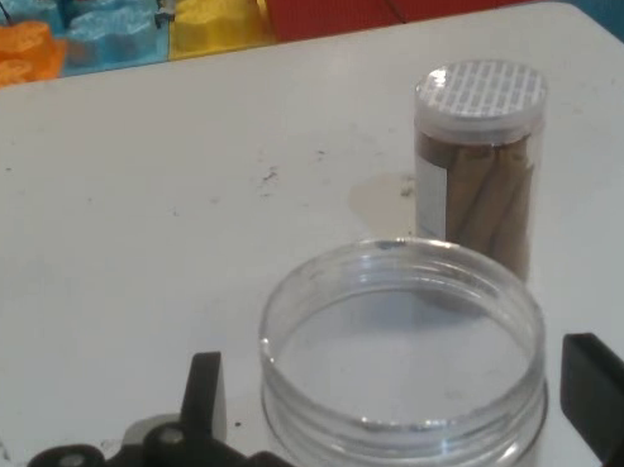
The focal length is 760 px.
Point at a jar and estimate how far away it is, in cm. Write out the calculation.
Position in the image: (479, 106)
Opposite edges: (417, 159), (535, 172)
Size in pixels = sqrt((535 - 417)^2 + (172 - 159)^2) = 119 px
Physical size: about 5.8 cm
Depth = focal length * physical size / size in pixels = 760 * 5.8 / 119 = 37.0 cm
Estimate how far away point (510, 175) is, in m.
0.381
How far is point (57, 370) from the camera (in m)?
0.420
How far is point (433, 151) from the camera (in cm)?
38.5
